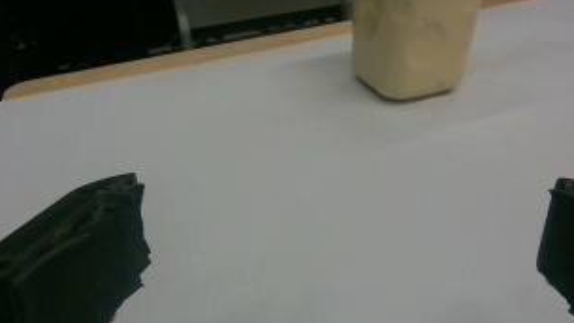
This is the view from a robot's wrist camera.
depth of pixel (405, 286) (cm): 19.8
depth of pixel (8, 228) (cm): 24.9
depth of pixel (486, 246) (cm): 21.6
